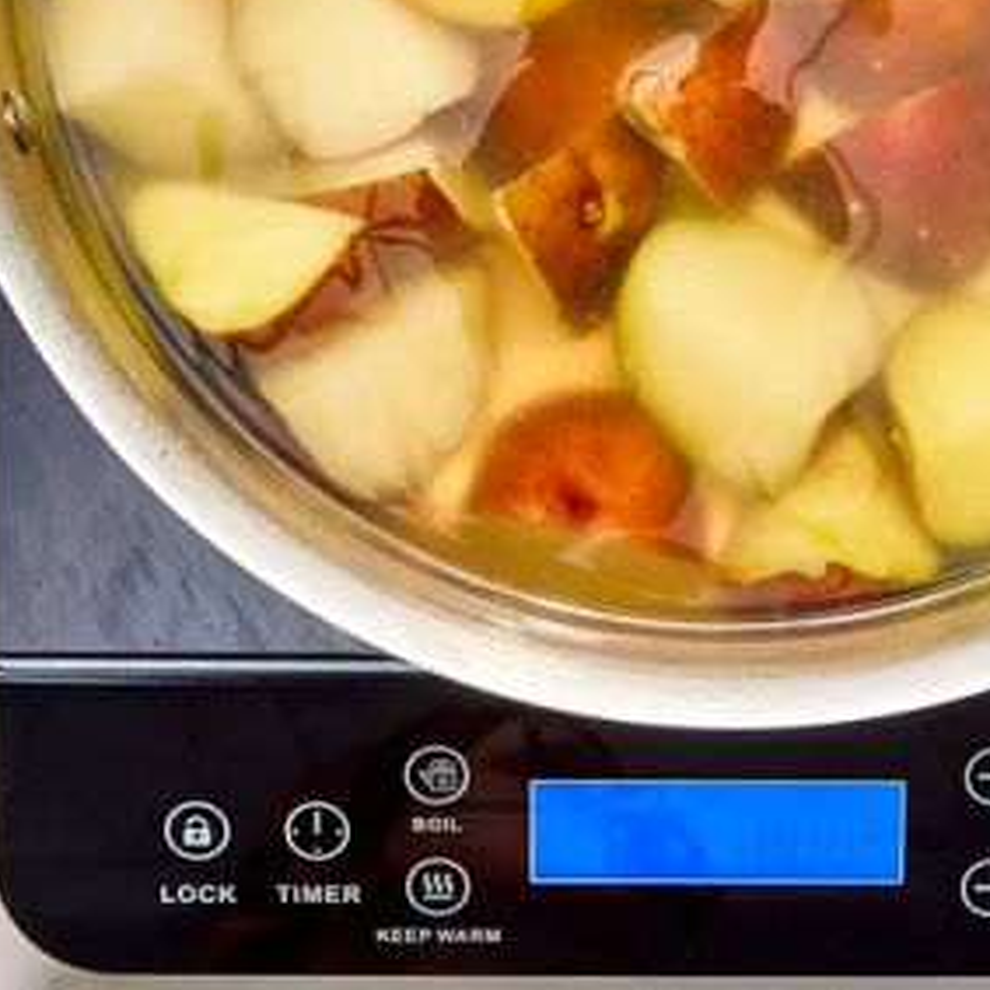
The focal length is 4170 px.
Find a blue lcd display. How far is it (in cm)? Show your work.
Pixel: (718, 834)
Opposite edges: (529, 830), (907, 830)
Size in pixels = 907 - 529 = 378 px
Physical size ≈ 7.4 cm
Depth = focal length · physical size / size in pixels = 4170 · 7.4 / 378 = 81.6 cm
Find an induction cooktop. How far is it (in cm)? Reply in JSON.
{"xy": [627, 823], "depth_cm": 81.3}
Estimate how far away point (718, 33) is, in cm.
76.5
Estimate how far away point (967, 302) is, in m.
0.764
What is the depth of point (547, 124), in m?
0.762
